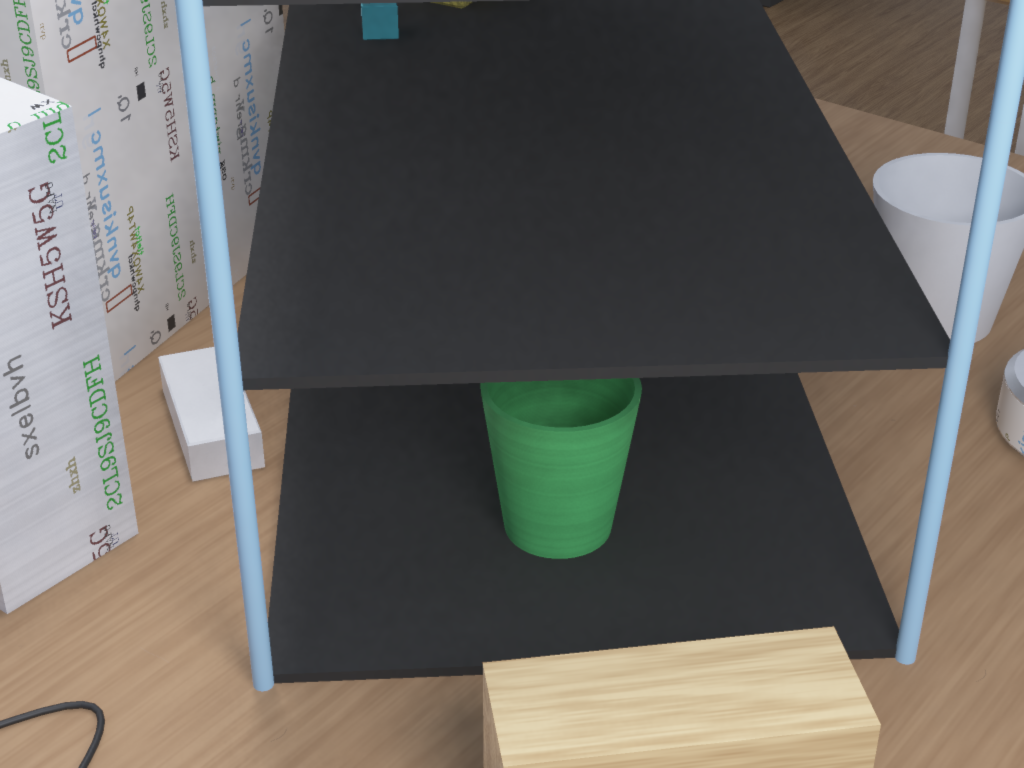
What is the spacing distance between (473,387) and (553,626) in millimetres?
191

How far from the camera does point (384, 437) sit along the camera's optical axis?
0.802 m

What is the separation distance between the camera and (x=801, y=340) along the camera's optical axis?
604mm

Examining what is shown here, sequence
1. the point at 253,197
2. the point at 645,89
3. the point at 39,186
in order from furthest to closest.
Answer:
the point at 253,197, the point at 645,89, the point at 39,186

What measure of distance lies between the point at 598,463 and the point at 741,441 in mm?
135

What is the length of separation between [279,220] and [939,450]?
0.289m

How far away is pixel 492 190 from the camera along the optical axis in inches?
27.97

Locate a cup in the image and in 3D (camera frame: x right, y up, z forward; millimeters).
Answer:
(560, 465), at (21, -35, 684)

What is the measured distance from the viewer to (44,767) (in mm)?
622

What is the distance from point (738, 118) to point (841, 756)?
1.122 feet

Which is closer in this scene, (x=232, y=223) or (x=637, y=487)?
(x=637, y=487)

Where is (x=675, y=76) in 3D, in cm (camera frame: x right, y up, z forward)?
(8.4, 15.8, 82.2)

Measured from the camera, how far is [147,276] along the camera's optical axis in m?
0.858

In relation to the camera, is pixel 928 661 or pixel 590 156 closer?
pixel 928 661

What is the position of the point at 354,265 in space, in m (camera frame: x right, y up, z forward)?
(-0.064, 0.048, 0.652)

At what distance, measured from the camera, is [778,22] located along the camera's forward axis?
3.353 meters

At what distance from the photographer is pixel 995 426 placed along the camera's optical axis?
820 millimetres

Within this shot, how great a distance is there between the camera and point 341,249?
664 millimetres
